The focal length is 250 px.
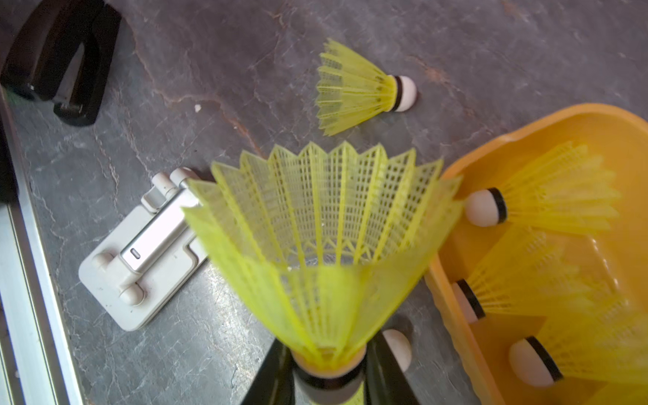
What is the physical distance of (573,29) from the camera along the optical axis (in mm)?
228

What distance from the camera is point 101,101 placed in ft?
0.730

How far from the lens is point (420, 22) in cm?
23.0

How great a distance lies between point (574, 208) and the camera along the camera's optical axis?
0.526 ft

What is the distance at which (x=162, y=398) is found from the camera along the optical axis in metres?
0.193

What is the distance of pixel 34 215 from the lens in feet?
0.691

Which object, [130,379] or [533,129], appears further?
[130,379]

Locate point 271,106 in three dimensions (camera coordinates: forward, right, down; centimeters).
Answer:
(22.1, -4.6, -8.0)

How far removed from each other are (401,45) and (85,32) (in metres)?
0.267

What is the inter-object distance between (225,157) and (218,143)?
0.046 ft

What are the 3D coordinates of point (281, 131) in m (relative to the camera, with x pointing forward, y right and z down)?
(0.218, -0.037, -0.058)

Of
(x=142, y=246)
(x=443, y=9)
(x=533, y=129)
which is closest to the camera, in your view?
(x=533, y=129)

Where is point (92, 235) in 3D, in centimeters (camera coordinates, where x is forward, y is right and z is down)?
(20.8, -19.0, 2.5)

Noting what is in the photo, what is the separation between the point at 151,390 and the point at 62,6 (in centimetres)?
28.1

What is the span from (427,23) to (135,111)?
276 mm

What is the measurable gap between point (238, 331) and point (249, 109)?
17.3 centimetres

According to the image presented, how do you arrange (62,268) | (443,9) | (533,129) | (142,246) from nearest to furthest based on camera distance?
(533,129) → (142,246) → (62,268) → (443,9)

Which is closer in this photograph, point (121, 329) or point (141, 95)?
point (121, 329)

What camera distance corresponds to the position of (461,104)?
220 mm

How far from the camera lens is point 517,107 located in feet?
0.718

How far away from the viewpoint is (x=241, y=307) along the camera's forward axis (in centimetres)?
20.0

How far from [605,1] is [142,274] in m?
0.468

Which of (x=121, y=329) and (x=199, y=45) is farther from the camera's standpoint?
(x=199, y=45)
